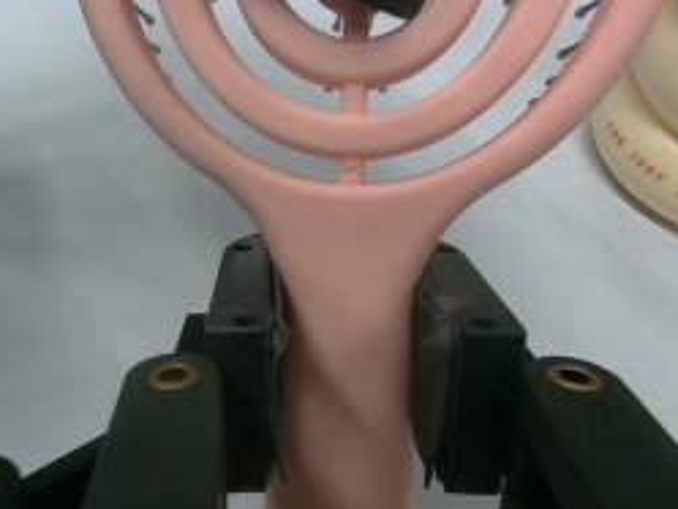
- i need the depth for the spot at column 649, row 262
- 0.22 m
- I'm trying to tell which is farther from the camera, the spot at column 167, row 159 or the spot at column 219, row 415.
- the spot at column 167, row 159
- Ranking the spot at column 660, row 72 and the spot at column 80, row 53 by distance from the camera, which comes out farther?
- the spot at column 80, row 53
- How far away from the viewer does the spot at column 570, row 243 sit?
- 0.22 m
